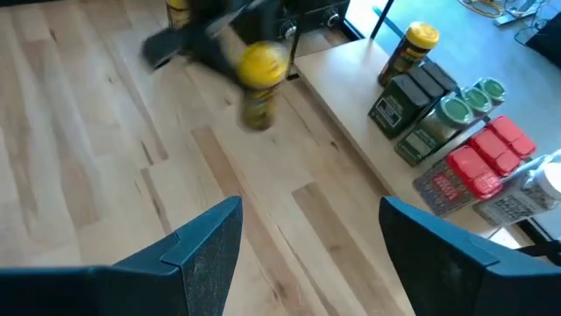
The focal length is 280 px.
> The green-lidded jar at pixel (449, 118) would linger in the frame longest under a pan in which direction, left or right?
right
> Swinging the camera left or right: which one points it more away from the green-lidded jar?
left
